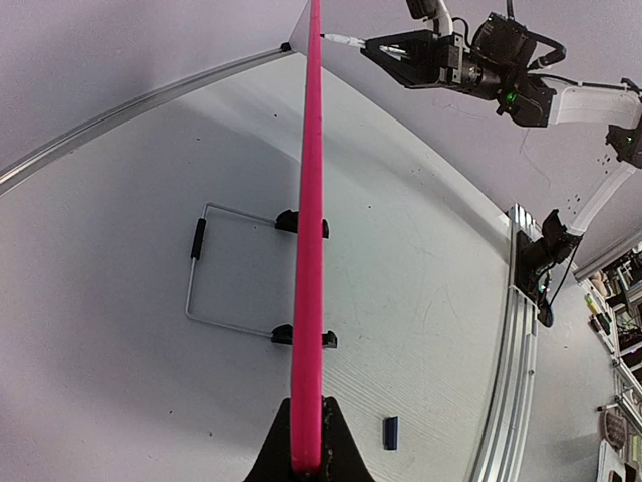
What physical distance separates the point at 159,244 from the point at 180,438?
21.4 centimetres

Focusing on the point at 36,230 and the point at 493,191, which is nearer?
the point at 36,230

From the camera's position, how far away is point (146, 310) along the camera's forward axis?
32.3 centimetres

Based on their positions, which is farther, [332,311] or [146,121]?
[146,121]

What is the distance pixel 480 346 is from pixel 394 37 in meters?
0.470

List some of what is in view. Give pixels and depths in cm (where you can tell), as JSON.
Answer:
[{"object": "whiteboard", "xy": [401, 271], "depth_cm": 50.8}, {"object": "wire stand", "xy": [198, 239]}, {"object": "cap", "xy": [391, 432], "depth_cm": 34.7}]

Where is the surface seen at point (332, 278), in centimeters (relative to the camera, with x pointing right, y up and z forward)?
(2.7, -5.7, 44.8)

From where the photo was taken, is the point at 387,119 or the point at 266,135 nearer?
the point at 266,135

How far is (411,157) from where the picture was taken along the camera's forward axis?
28.44 inches

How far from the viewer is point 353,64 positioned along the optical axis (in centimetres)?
79.4

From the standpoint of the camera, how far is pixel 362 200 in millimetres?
563

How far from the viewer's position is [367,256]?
0.496 meters

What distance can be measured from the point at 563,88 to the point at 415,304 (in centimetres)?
38.2

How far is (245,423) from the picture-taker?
0.301 metres

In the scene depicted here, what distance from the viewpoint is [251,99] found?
1.973 feet

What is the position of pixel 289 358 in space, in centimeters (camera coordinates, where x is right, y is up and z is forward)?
(-2.5, -13.6, 36.0)

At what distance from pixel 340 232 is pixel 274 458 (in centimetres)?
44.3

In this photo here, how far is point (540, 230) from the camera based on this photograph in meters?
0.791
